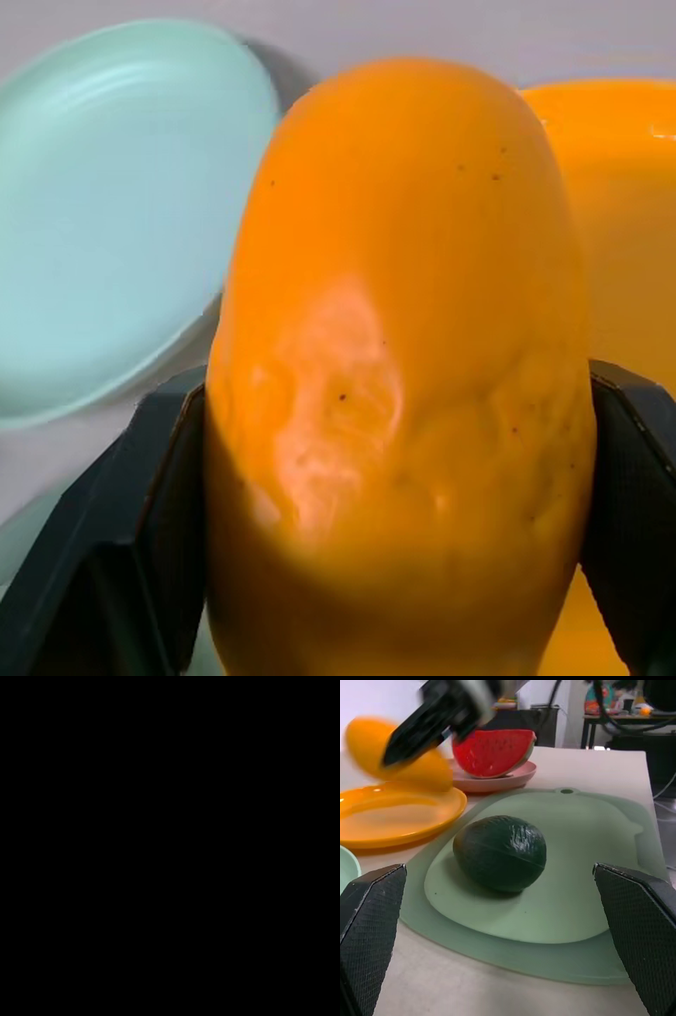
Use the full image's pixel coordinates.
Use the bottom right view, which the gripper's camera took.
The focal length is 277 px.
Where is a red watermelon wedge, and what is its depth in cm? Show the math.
Location: (492, 749)
Opposite edges: (453, 755), (530, 753)
Span in the image = sqrt((530 - 453)**2 + (755 - 753)**2) = 77 px
Actual span ~ 13.5 cm
Depth = focal length * actual span / span in the image = 277 * 13.5 / 77 = 48.6 cm
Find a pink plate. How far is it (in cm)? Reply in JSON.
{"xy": [496, 781], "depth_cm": 41.6}
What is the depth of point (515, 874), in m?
0.191
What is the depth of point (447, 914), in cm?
19.5
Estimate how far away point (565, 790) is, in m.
0.437
